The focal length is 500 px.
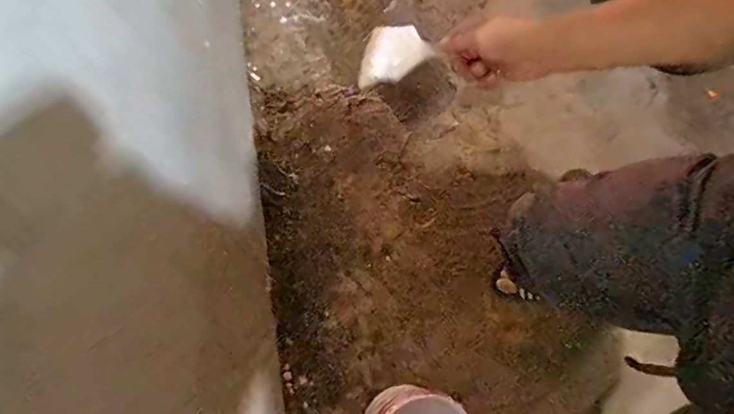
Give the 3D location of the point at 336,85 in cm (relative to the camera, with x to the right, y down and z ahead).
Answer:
(-8.2, -32.5, 133.1)

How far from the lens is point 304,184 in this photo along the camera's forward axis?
1.251 m

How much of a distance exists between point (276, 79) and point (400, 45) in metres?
0.778

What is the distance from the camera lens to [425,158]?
1.289m

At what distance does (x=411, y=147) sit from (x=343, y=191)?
21.4 cm

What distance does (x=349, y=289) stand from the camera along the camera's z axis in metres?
1.195

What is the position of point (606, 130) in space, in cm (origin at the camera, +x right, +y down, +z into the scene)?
(63.1, -20.1, 130.7)

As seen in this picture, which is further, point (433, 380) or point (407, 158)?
point (407, 158)

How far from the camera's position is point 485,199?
126.5 centimetres

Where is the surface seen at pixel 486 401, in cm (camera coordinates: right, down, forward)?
(27.6, 44.8, 114.7)

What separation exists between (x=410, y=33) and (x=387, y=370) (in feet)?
2.607

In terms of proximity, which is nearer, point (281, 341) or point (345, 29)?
point (281, 341)

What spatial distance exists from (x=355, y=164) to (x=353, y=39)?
359 mm

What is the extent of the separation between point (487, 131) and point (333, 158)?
0.403 m

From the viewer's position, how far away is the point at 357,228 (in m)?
1.239

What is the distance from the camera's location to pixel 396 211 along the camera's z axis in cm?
125.8

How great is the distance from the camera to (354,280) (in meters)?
1.205

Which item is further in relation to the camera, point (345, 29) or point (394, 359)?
point (345, 29)

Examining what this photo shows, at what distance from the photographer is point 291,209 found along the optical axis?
4.009 ft

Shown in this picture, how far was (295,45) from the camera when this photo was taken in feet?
4.534

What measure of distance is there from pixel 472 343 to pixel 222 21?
1057 mm

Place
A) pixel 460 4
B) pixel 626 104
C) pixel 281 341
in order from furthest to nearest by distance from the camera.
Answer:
pixel 460 4, pixel 626 104, pixel 281 341

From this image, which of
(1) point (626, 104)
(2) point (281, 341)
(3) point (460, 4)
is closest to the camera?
(2) point (281, 341)
